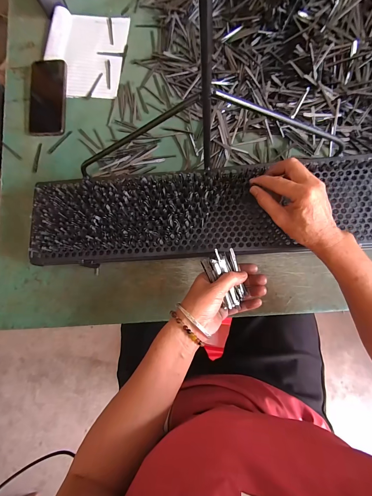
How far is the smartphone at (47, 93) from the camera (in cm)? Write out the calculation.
Edges: (49, 60), (46, 135)
Real span across the view ~ 15.8 cm
Span in the image = sqrt((49 - 46)**2 + (135 - 60)**2) = 75 px
Focal length ~ 240 px
Depth = focal length * real span / span in the image = 240 * 15.8 / 75 = 50.6 cm
